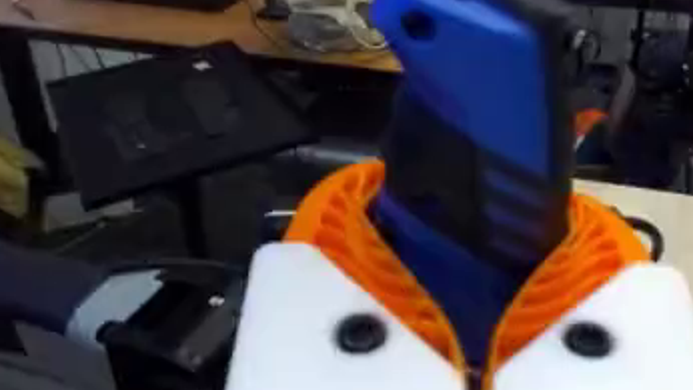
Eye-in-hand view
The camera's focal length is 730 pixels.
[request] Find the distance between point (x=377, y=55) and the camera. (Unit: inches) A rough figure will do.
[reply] 55 in
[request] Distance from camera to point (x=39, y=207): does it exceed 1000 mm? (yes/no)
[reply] yes
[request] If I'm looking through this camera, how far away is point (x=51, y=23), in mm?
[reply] 1625 mm
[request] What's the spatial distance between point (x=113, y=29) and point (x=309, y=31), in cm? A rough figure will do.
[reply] 45 cm
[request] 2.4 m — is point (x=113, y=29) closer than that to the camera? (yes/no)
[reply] yes
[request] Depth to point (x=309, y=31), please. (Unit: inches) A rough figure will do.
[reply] 56 in
